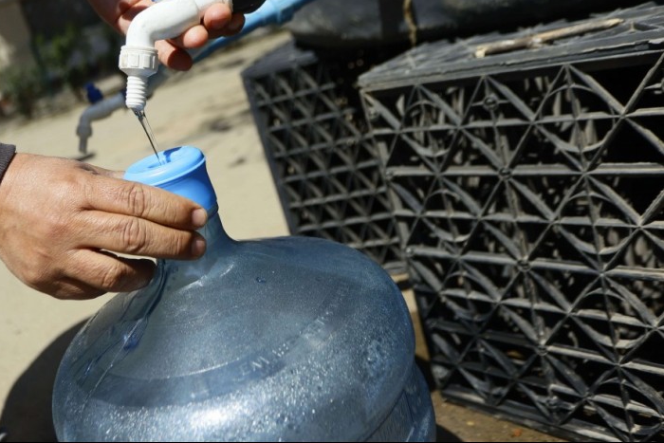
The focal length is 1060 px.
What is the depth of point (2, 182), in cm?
68.3
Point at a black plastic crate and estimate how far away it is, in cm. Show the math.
Position in the image: (322, 151)
Opposite edges: (278, 48), (390, 270)
Size in pixels = √((390 − 278)² + (270 − 48)²) = 249 px
Actual size ≈ 29.4 cm
Depth = focal length × actual size ÷ size in pixels = 1060 × 29.4 ÷ 249 = 125.2 cm
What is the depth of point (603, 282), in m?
0.84
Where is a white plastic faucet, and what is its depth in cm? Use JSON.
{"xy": [178, 11], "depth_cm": 72.6}
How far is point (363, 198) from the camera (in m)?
1.27
